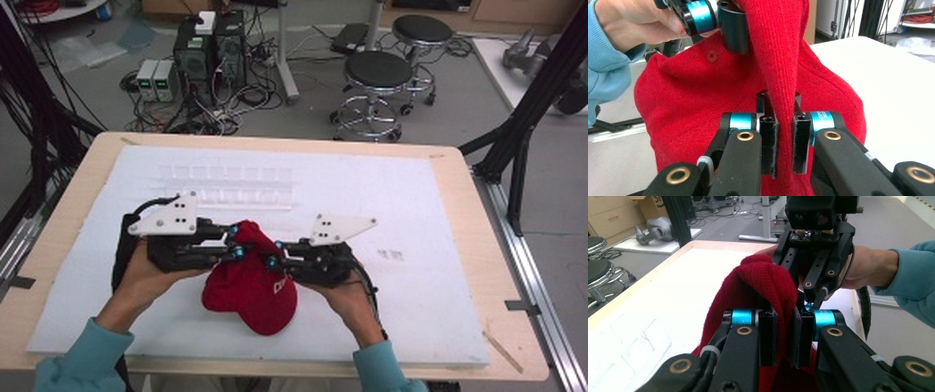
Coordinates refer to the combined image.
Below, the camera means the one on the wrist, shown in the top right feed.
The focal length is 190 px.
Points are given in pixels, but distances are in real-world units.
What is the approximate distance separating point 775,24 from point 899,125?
0.28 m

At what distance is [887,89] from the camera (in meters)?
0.37

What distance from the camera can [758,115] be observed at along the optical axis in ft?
0.30

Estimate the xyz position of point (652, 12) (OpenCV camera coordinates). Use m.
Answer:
(-0.088, -0.068, 0.151)

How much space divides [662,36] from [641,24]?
20 millimetres

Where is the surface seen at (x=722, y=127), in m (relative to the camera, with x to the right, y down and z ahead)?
(-0.017, 0.013, 0.083)

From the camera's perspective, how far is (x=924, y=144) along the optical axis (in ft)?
0.84

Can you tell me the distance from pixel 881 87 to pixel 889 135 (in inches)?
5.30

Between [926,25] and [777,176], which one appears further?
[926,25]

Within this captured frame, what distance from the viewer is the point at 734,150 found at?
62mm

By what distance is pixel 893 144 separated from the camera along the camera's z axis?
0.26m

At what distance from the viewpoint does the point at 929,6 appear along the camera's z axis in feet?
7.54

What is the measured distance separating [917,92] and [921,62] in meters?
0.14

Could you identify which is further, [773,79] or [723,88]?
[723,88]

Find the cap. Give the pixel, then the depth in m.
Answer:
[782,80], 0.085 m

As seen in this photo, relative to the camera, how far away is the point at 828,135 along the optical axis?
0.240ft

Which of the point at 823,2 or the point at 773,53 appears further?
the point at 823,2

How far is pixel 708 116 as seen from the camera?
0.444 feet
